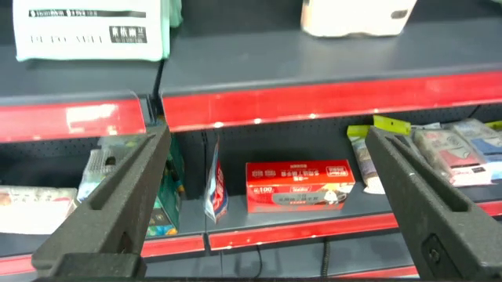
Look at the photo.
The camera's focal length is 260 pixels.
Depth estimate for the red box near x=298, y=187, please.
22.3 in
The length of the red box near x=298, y=187 is what?
9.4 in
